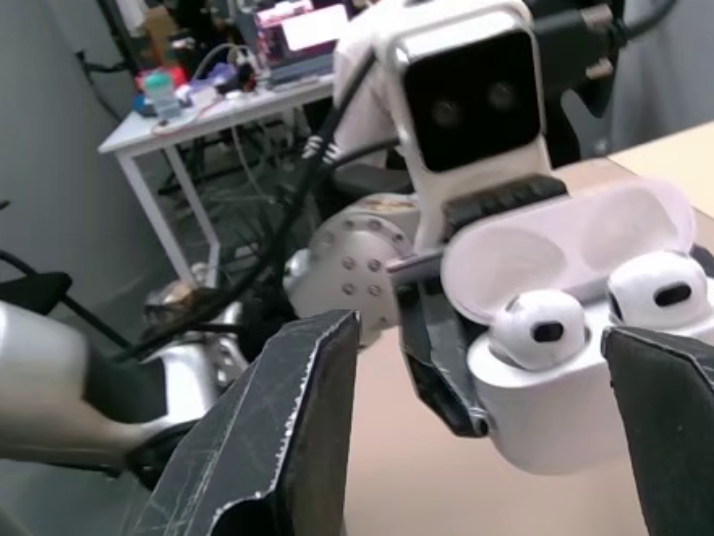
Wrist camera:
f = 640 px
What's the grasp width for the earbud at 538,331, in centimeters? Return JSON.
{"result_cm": 2.0}

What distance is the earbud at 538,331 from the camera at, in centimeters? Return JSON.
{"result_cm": 12.7}

